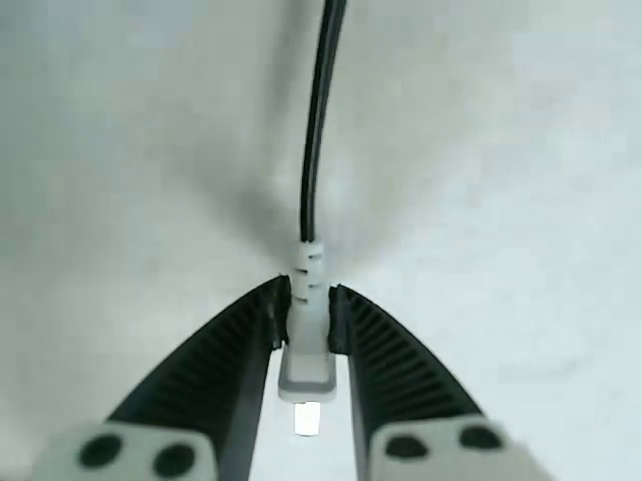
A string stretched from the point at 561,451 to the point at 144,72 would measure 17.5 cm.
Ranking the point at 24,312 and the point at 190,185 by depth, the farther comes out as the point at 24,312.
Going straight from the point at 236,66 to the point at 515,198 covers 7.5 cm.
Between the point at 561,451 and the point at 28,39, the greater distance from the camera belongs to the point at 561,451.
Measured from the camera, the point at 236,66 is 10.2 cm away.
